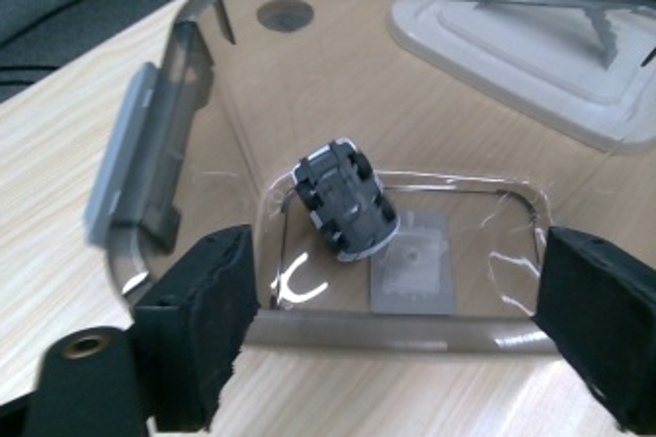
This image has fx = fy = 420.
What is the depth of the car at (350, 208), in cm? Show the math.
Actual span ≈ 6.7 cm
Edge pixels: (318, 151), (376, 253)
Span in pixels = √((376 − 318)² + (253 − 151)²) = 117 px
Distance from the camera = focal length × actual span / span in pixels = 420 × 6.7 / 117 = 24.1 cm
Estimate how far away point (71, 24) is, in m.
1.24
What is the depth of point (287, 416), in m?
0.23
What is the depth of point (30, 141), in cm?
29.9
